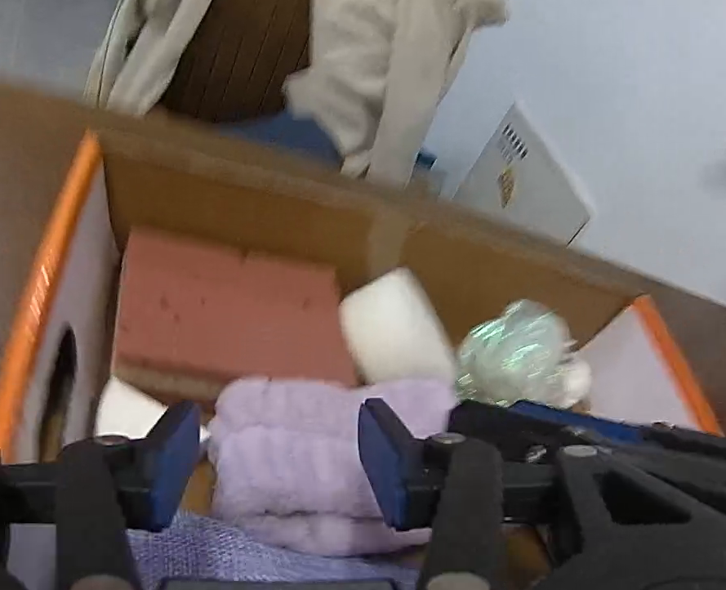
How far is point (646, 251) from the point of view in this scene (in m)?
0.969

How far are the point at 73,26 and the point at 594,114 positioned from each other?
1.894 m

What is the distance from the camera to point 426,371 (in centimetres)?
28.1

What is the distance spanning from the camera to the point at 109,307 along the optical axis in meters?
0.251

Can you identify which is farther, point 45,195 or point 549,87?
point 549,87

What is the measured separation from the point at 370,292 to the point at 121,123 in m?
0.215

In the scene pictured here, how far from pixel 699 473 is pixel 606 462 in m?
0.051

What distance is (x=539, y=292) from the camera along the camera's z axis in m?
0.348

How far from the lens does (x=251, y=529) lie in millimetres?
196

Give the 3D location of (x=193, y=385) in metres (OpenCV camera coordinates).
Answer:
(-0.065, 0.035, 0.227)

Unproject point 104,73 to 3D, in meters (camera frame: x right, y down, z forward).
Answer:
(-0.391, -0.341, 0.833)

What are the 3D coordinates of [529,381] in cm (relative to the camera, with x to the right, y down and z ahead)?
(8.3, 4.3, 29.3)

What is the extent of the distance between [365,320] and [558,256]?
306 millimetres

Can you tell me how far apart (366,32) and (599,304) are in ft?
2.080

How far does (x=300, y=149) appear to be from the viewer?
80.3 centimetres

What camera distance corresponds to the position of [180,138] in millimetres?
385

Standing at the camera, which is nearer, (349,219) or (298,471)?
(298,471)

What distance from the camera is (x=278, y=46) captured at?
857 mm

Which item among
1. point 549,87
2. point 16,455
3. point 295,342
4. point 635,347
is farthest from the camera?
point 549,87

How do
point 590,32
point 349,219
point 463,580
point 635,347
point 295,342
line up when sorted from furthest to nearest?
point 590,32
point 635,347
point 349,219
point 295,342
point 463,580

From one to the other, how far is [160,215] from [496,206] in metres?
1.196

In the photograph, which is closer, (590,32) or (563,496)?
(563,496)

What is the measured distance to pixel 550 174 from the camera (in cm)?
123.1
